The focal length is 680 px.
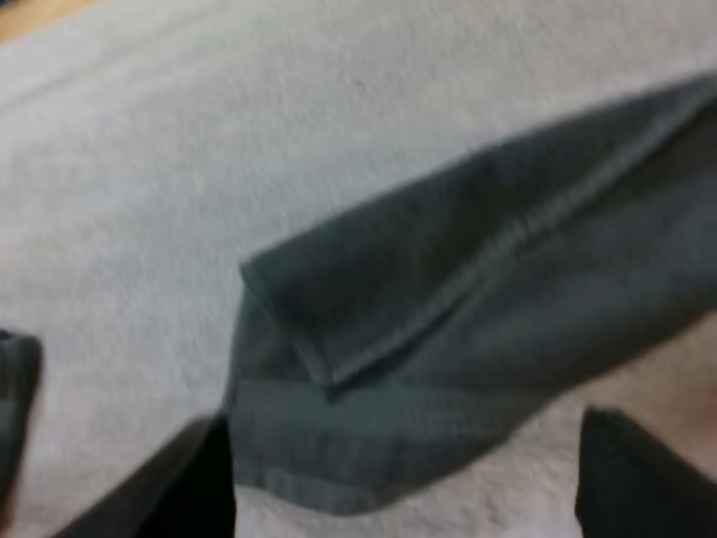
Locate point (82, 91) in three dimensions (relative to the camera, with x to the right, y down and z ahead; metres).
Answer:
(-0.238, -0.158, 0.576)

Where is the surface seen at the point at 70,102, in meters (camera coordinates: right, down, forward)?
(-0.250, -0.149, 0.580)

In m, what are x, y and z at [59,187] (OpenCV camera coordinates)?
(-0.245, -0.073, 0.550)

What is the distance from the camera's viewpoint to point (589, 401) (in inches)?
12.89

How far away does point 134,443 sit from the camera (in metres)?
0.426

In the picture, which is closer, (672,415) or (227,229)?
(672,415)

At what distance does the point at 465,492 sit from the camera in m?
0.325

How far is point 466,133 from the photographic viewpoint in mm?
403

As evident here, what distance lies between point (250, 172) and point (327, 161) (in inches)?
2.34

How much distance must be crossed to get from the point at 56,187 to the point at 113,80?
0.099 m

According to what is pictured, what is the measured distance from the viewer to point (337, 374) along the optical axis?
374 mm

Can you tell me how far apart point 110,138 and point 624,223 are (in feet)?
1.301

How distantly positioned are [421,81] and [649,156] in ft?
0.483

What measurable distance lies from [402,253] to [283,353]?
0.089 meters

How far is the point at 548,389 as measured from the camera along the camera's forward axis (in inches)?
12.99

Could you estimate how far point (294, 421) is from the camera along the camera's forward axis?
1.226 ft

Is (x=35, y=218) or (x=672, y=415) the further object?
(x=35, y=218)

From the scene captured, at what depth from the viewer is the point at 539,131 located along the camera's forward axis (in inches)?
15.04

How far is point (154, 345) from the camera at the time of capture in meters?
0.446

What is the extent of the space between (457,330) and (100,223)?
30.1cm
